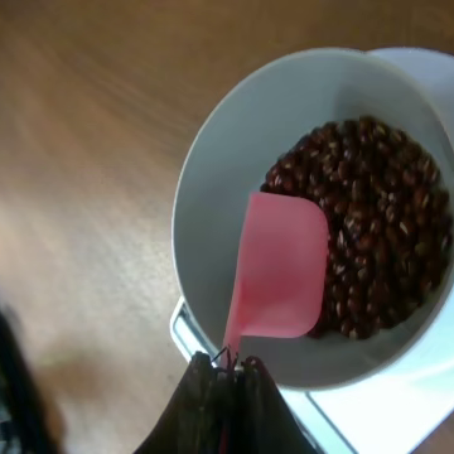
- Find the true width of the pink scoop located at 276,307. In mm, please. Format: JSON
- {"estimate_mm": 26}
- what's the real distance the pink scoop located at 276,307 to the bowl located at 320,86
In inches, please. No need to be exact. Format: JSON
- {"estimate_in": 4}
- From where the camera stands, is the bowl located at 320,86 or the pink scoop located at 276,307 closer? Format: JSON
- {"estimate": "pink scoop"}
